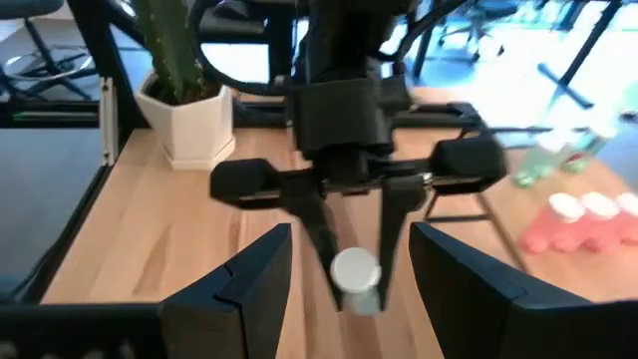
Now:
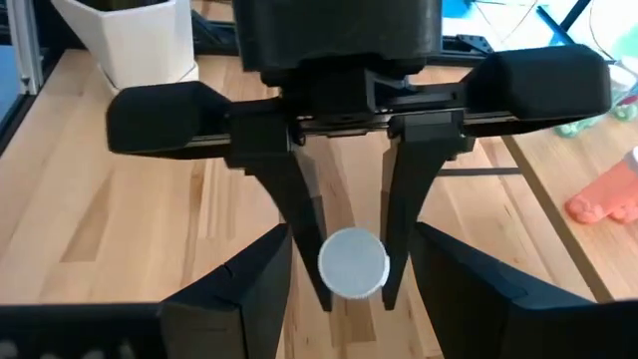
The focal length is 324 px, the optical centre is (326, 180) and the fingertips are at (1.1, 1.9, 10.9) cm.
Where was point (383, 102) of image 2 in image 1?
[373, 169]
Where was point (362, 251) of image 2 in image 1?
[363, 261]
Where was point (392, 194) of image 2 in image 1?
[382, 229]
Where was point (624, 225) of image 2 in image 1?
[565, 254]
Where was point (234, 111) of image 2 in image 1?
[283, 175]
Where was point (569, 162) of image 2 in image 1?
[526, 208]
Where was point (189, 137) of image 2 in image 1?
[256, 191]
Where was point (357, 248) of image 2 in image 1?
[359, 259]
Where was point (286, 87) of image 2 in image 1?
[315, 160]
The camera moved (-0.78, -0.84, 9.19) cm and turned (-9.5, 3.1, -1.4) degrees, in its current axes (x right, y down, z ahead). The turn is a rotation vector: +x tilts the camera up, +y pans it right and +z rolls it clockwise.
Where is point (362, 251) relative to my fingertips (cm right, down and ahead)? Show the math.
In image 1: (363, 261)
Lens distortion: small
With the camera's turn undone = (363, 261) rotated by (9.5, -3.1, 1.4) degrees = (343, 206)
Parallax in y = 206 - 251 = -45 px
Pixels from centre = 206 - 180 = 26 px
Depth = (focal length * move down - pixels from centre * move ahead) / parallax = (324 * (-0.84) - 26 * 9.19) / (-45) = (-272.16 - 238.94) / (-45) = -511.1 / (-45) = 11.4 cm
Right of the camera = (x - centre x) * depth / focal length = (362 - 326) * 11.4 / 324 = 1.3 cm
Down from the camera = (y - centre y) * depth / focal length = (251 - 180) * 11.4 / 324 = 2.5 cm
Offset = (right, down, depth) - fingertips = (1.3, 2.5, 11.4) - (1.1, 1.9, 10.9) = (0.2, 0.6, 0.5) cm
Would closing now pinch that exact spot? yes
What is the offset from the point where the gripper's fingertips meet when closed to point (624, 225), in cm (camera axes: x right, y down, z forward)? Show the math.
In image 1: (565, 254)
Lens distortion: small
With the camera's turn undone = (565, 254) rotated by (9.5, -3.1, 1.4) degrees = (533, 203)
Parallax in x = 533 - 624 = -91 px
Pixels from centre = 533 - 326 = 207 px
Depth = (focal length * move right - pixels from centre * move ahead) / parallax = (324 * (-0.78) - 207 * 9.19) / (-91) = (-252.72 - 1902.33) / (-91) = -2155.05 / (-91) = 23.7 cm
Right of the camera ≈ 22.2 cm
Down from the camera ≈ 3.4 cm
Offset = (right, down, depth) - fingertips = (22.2, 3.4, 23.7) - (1.1, 1.9, 10.9) = (21.1, 1.5, 12.8) cm
Would closing now pinch that exact spot? no
